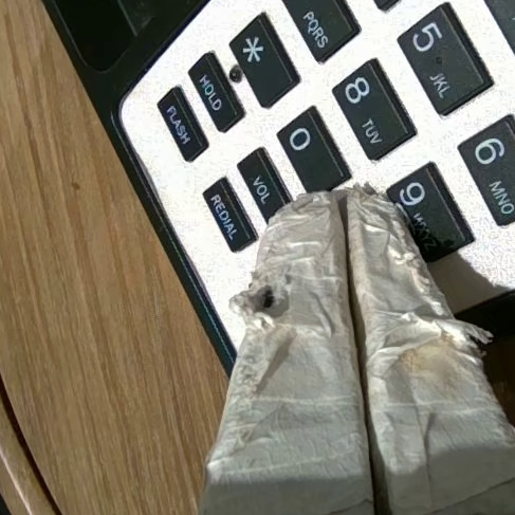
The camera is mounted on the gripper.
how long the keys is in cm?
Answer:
roughly 1.5 cm
